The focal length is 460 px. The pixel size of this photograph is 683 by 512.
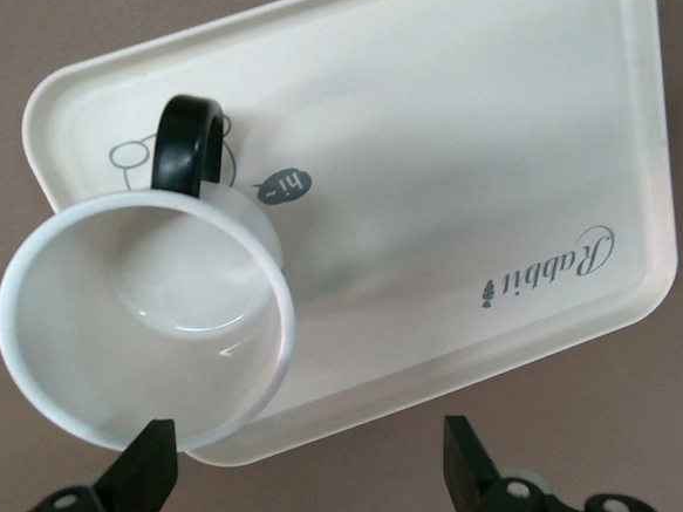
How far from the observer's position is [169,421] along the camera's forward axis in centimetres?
14.6

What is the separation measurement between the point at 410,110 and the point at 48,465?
277 millimetres

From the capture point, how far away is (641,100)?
245 mm

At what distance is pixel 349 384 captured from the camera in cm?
26.5

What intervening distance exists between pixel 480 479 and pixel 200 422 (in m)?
0.105

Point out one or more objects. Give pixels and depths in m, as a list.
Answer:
- cup (144, 321): 0.233 m
- tray (465, 145): 0.239 m

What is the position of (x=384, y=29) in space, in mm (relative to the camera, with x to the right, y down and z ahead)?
(21, -109, 218)

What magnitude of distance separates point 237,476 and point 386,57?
24.9 centimetres

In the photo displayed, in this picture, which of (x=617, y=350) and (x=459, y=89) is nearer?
(x=459, y=89)

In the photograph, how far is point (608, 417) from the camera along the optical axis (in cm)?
30.1

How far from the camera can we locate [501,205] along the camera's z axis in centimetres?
25.1

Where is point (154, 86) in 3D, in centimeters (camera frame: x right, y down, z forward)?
(-8.7, -7.9, 20.9)

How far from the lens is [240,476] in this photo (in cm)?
27.1

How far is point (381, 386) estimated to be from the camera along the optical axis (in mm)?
268

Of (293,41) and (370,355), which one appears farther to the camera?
(370,355)

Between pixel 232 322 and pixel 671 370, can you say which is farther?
pixel 671 370

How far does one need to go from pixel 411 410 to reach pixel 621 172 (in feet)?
0.606

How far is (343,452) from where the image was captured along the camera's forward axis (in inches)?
10.93
